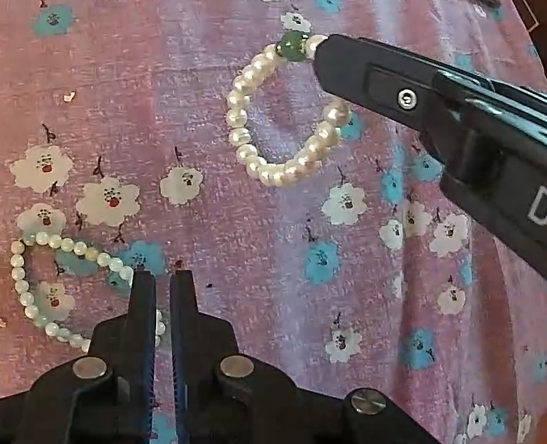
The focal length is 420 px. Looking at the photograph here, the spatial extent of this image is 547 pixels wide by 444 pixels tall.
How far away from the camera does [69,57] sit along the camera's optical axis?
182 mm

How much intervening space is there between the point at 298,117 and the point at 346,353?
0.427 ft

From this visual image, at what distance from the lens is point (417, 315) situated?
0.766ft

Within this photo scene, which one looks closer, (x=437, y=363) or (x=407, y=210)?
(x=437, y=363)

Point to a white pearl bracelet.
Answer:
(252, 135)

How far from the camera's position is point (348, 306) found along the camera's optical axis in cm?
21.8

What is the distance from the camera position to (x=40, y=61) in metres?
0.175

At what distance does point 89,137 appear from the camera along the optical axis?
0.178 metres

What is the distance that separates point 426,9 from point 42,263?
0.348 metres

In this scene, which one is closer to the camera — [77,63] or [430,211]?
[77,63]

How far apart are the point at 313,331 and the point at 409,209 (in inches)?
3.79

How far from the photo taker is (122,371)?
0.079m

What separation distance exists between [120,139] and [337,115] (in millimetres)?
104

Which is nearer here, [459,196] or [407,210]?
[459,196]

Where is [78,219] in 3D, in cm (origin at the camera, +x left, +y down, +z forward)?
(8.4, 0.0, 16.9)

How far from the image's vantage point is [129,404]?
0.073 meters

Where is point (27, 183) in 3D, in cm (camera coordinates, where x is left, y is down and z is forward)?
(10.7, -1.6, 16.2)

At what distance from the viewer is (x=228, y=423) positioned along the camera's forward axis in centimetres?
7.4

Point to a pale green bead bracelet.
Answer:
[25, 291]
